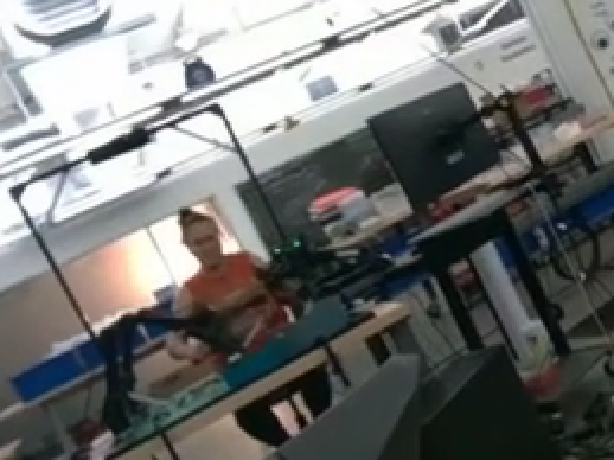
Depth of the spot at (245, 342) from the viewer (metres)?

2.96 m

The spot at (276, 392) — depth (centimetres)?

305 cm

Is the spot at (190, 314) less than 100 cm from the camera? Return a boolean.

false

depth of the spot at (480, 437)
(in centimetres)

239 cm

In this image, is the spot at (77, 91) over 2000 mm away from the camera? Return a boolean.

true

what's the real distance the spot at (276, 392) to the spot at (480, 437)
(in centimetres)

94 cm

